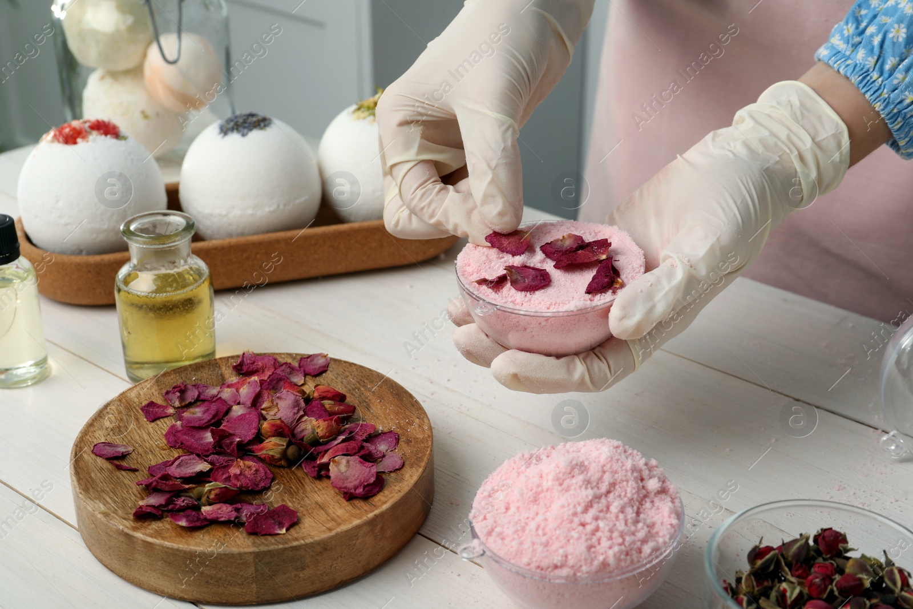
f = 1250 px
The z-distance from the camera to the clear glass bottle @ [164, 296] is 588 mm.
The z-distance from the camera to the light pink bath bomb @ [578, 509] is 458 mm.
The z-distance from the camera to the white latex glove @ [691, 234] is 551 mm.
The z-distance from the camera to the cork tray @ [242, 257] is 675 mm.
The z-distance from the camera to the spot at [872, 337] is 645 mm.
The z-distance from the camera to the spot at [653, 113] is 736 mm.
